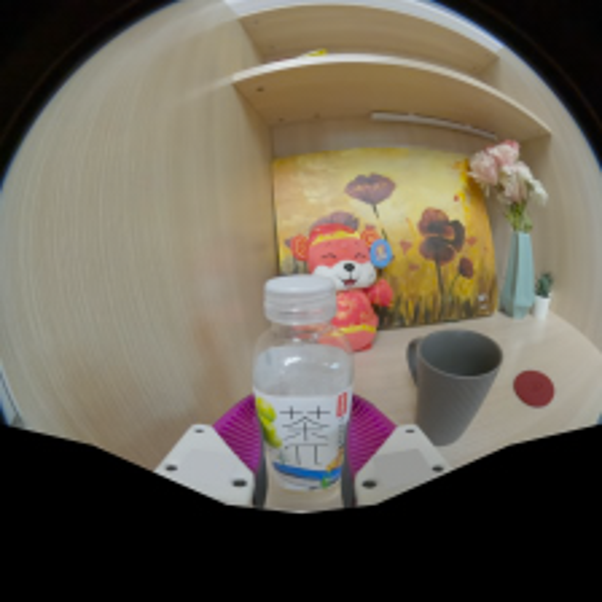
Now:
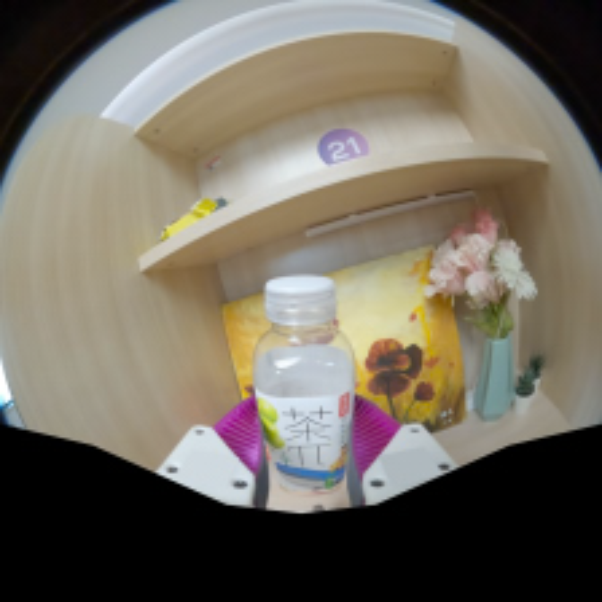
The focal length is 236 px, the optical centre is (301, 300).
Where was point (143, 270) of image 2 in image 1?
[237, 82]
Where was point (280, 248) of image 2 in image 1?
[342, 125]
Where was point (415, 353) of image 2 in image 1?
[458, 228]
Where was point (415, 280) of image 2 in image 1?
[457, 172]
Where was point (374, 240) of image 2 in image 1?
[423, 140]
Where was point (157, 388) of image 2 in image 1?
[221, 170]
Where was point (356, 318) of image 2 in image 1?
[410, 185]
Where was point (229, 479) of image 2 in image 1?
on the gripper
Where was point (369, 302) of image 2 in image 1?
[422, 176]
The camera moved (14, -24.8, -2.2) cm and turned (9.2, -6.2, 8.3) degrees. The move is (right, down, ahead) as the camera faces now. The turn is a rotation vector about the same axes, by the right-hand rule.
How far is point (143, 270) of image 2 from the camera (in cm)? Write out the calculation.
Match in image 1: (237, 82)
Lens distortion: too large to triangulate
Depth ~ 32.7 cm
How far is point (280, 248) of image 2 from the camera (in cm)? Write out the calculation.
Match in image 1: (342, 125)
Lens distortion: too large to triangulate
Depth ~ 52.5 cm
